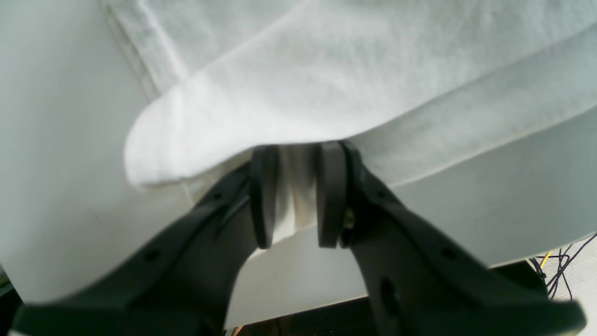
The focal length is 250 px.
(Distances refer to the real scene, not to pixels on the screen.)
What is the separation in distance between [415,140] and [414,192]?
25 millimetres

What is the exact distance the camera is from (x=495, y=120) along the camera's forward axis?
0.103 m

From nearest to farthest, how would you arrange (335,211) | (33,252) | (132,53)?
(335,211)
(132,53)
(33,252)

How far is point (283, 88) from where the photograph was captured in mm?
114

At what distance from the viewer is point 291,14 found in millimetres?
109

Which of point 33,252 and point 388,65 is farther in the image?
point 33,252

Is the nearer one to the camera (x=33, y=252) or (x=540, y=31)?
(x=540, y=31)

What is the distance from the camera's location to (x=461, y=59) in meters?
0.101

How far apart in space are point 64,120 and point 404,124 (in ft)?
0.698

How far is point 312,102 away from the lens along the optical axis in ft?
0.371

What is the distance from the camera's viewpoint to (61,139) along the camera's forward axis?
0.571 ft

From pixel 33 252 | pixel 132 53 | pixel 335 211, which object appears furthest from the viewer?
pixel 33 252

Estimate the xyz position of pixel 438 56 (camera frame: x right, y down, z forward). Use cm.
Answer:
(5.5, -4.7, 10.3)

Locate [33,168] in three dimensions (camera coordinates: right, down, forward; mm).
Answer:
(-211, -2, 194)

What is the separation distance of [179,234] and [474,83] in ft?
0.395

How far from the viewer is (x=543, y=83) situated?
3.77 inches

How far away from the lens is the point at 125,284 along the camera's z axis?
52 millimetres

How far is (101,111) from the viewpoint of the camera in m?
0.155

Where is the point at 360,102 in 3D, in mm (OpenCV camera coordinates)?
(26, -31, 114)

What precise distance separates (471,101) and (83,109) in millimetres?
217

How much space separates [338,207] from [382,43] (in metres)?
0.073

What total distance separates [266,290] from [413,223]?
0.128 meters
